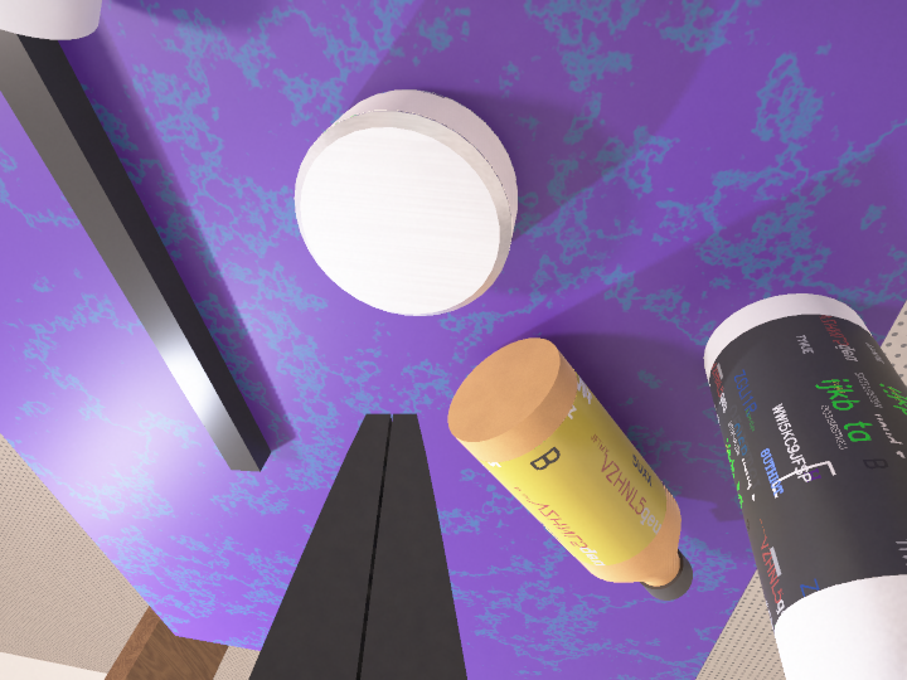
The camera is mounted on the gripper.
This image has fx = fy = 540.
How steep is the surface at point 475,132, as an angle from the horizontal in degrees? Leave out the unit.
90
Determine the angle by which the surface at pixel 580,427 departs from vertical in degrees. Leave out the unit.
30
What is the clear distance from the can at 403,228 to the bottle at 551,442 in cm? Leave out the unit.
5
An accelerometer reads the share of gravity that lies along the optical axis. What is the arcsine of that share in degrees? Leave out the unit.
50
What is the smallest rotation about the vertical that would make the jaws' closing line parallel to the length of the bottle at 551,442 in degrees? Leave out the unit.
52
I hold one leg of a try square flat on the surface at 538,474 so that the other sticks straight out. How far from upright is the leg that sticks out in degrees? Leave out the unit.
8
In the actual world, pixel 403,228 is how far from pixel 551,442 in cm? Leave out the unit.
11
